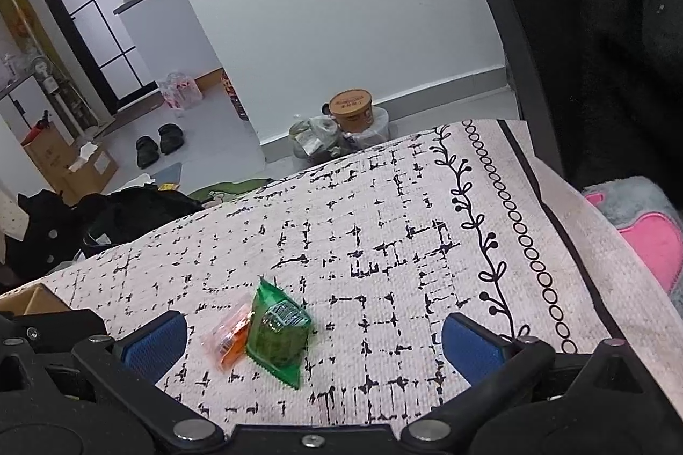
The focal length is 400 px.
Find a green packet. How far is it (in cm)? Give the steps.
Location: (279, 330)
Endpoints: (250, 328), (307, 339)
Span in the image = sqrt((307 - 250)**2 + (339 - 328)**2) = 58 px
True span ~ 3.6 cm
Distance = focal length * true span / span in the image = 400 * 3.6 / 58 = 24.8 cm
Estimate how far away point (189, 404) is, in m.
0.247
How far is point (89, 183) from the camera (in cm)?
176.9
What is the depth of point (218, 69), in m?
2.346
